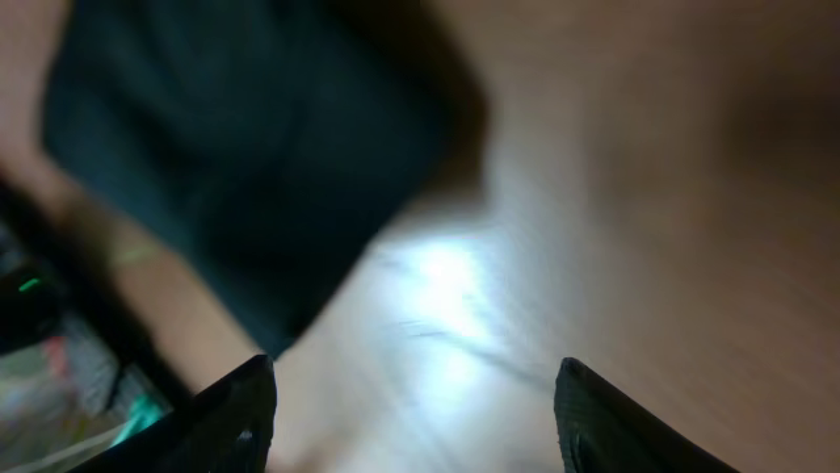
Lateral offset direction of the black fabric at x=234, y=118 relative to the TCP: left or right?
left
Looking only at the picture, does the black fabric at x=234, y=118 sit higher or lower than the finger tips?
higher
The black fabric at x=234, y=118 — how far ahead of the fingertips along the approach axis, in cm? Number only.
14.1
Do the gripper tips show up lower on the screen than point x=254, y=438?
no
